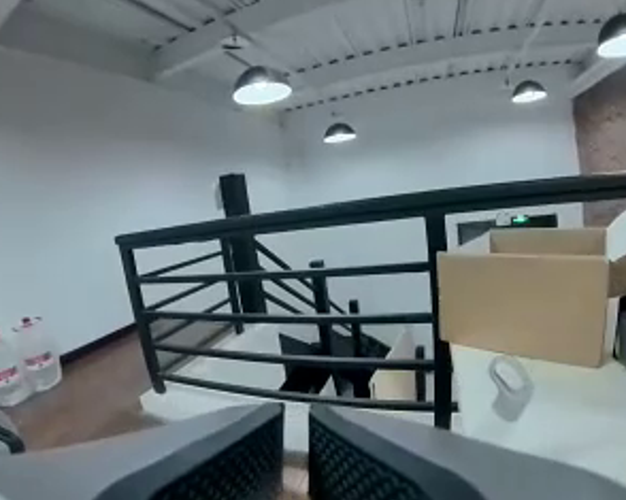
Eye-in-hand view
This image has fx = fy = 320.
[request] i need the depth for the point at 88,60
Report lengths in centimeters. Round it. Format: JSON
[reply] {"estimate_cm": 235}
[request] How far do you reckon the point at 186,364 is from the point at 88,60 (centimeters)? Round it. Format: JSON
[reply] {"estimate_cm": 285}
[request] Where along the depth axis is the point at 584,135, counting from the camera (centimeters)? Round it. Format: JSON
[reply] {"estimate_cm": 453}
[request] What's the depth to the point at 526,67 (centimeters)? Round it. Format: JSON
[reply] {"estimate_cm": 476}
